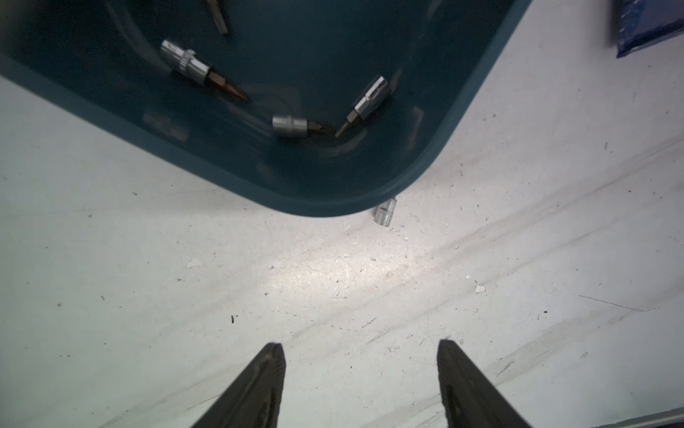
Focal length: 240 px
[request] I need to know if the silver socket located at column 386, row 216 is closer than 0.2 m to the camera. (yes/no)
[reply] yes
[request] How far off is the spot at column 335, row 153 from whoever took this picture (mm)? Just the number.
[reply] 135
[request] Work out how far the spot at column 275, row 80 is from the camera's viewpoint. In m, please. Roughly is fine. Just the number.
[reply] 0.12
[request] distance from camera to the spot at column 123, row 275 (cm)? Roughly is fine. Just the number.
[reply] 14
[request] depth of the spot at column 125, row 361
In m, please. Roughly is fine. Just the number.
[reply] 0.16
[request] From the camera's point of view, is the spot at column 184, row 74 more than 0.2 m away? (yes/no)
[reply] no
